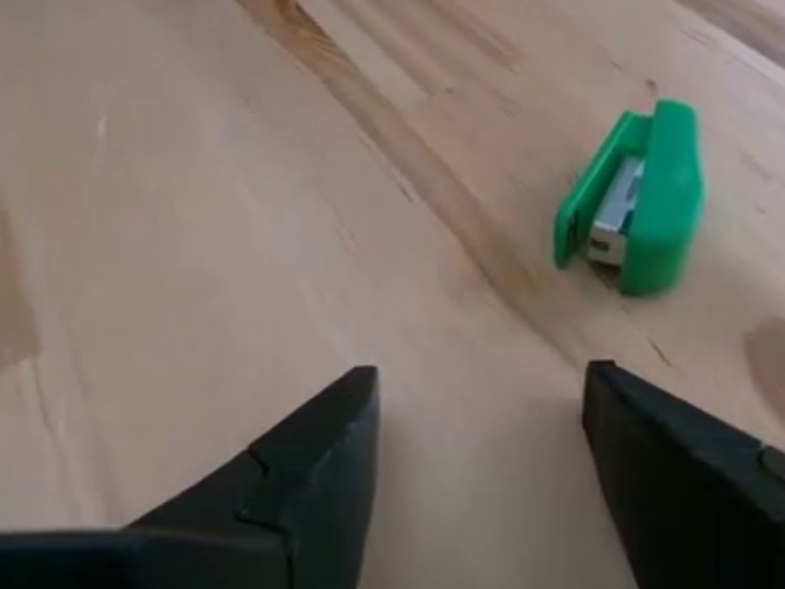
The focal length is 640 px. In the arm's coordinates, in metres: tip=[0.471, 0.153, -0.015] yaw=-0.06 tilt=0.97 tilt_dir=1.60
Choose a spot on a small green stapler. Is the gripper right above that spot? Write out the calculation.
Small green stapler: at (636, 205)
Spot straight below the gripper: (494, 389)
Offset right in the picture ≈ 0.025 m
Offset up in the picture ≈ 0.024 m
Picture right, in the arm's axes = (cos(yaw), sin(yaw)) = (cos(-0.06), sin(-0.06)) = (0.998, -0.060)
Picture up, in the arm's axes = (-sin(yaw), cos(yaw)) = (0.060, 0.998)
Move = offset right * picture right + offset up * picture up = 0.025 * (0.998, -0.060) + 0.024 * (0.060, 0.998) = (0.026, 0.022) m
New position = tip + move = (0.471, 0.153) + (0.026, 0.022) = (0.497, 0.175) m
Distance to move = sqrt(0.026^2 + 0.022^2) = 0.034 m
Lined up (within 0.02 m)? 0.034 >= 0.02, so no
